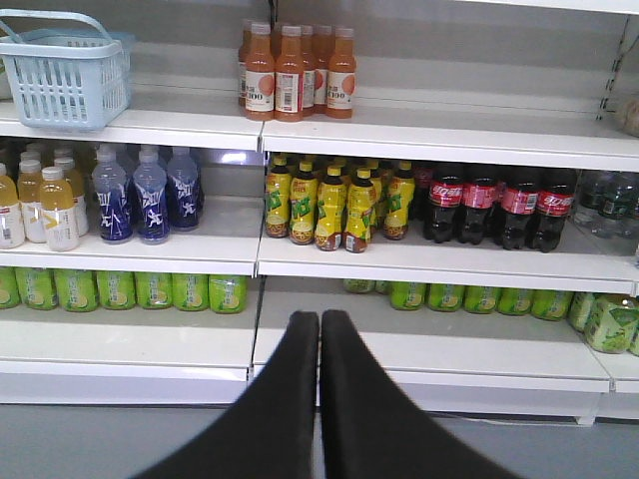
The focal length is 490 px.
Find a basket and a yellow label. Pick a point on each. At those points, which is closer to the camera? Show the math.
Basket: pixel (67, 75), depth ≈ 88.3 cm
Yellow label: pixel (402, 187), depth ≈ 120.7 cm
Compare the depths: 88.3 < 120.7
Closer: basket
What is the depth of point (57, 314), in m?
1.311
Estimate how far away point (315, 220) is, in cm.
120.5
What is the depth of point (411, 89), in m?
1.316
